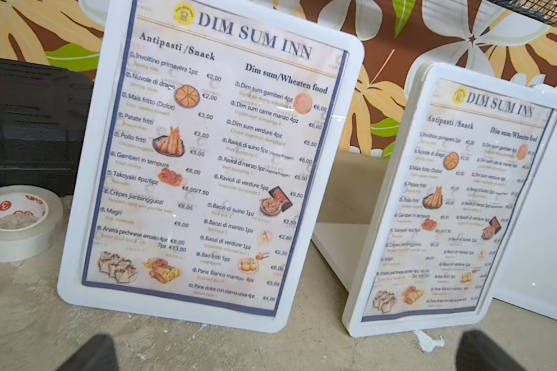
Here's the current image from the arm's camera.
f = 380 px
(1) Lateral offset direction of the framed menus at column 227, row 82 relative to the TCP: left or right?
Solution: Left
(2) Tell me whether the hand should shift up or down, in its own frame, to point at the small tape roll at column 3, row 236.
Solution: Down
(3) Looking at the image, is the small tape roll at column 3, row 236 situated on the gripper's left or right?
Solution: Left
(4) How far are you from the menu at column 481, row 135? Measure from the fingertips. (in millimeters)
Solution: 266 mm
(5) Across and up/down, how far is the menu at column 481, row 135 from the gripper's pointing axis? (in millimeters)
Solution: Right 155 mm / down 47 mm
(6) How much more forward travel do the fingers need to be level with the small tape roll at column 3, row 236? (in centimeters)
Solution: 15.2 cm
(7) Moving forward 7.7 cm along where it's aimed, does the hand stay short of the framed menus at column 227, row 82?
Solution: Yes
